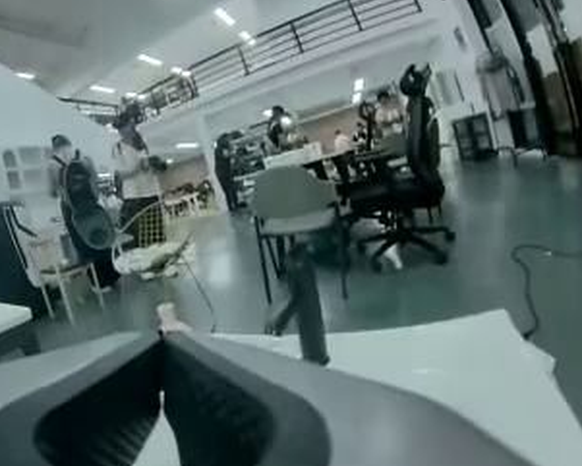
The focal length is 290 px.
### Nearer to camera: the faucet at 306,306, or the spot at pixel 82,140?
The faucet at 306,306

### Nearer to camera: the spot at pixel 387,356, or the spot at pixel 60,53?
The spot at pixel 387,356

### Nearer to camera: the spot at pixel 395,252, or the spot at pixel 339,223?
The spot at pixel 339,223

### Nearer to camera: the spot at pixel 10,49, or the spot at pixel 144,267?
The spot at pixel 144,267

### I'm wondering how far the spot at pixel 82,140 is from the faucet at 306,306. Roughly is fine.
4.6 m

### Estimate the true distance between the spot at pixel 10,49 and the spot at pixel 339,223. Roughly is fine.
8.0 m

